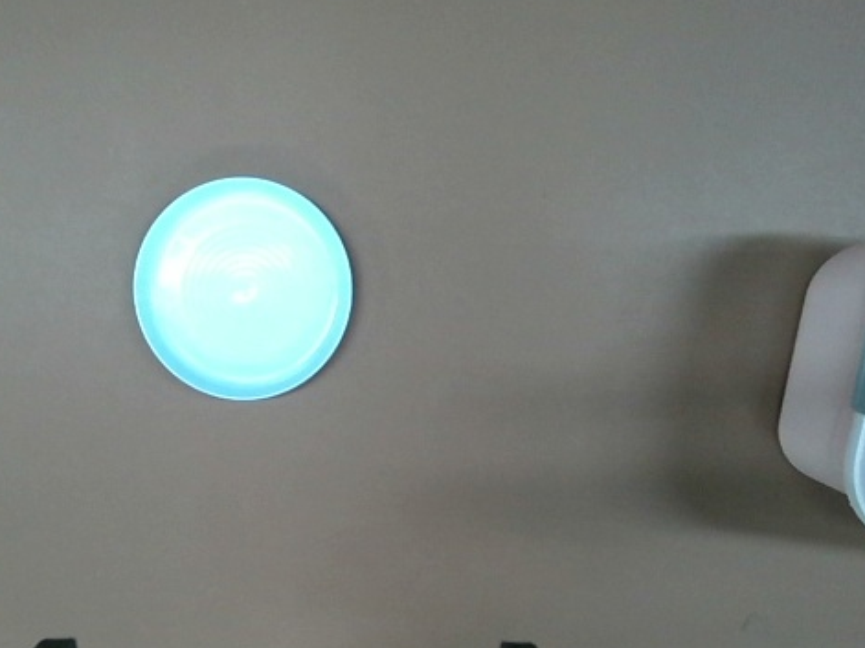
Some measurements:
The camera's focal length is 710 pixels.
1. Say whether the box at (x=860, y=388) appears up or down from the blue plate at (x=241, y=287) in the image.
down
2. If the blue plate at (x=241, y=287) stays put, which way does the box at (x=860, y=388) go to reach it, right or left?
left
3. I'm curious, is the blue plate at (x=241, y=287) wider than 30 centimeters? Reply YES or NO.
NO
